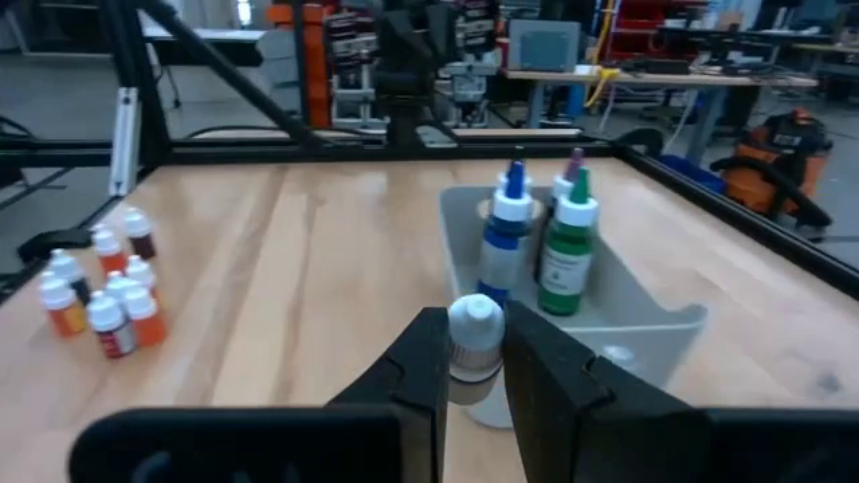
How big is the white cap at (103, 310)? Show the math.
Actual size ~ 2.7 cm
Opposite edges: (97, 292), (110, 330)
Size in pixels = sqrt((110 - 97)**2 + (330 - 292)**2) = 40 px
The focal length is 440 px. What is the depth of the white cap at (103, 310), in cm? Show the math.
Distance = focal length * actual size / size in pixels = 440 * 2.7 / 40 = 29.7 cm
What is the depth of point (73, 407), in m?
0.262
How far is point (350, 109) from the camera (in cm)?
211.2
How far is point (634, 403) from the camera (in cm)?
6.0
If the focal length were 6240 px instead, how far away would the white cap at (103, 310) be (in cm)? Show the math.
Distance = focal length * actual size / size in pixels = 6240 * 2.7 / 40 = 421.2 cm
